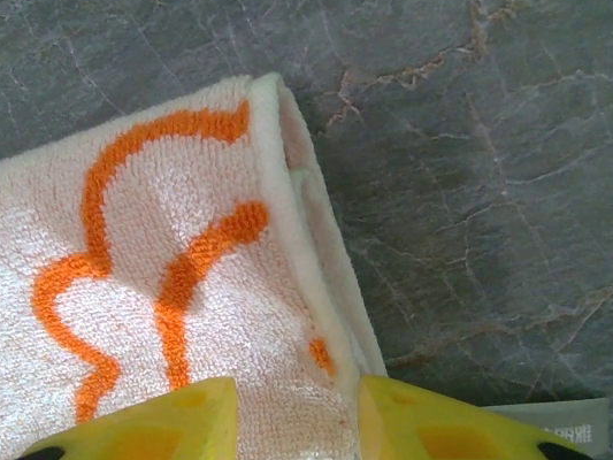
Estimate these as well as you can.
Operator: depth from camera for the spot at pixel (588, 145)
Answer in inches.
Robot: 3.8 in.
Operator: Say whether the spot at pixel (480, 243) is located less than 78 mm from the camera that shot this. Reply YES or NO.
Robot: NO.
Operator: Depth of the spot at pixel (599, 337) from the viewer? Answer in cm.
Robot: 10.5 cm.
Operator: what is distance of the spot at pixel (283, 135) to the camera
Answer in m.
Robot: 0.098 m.
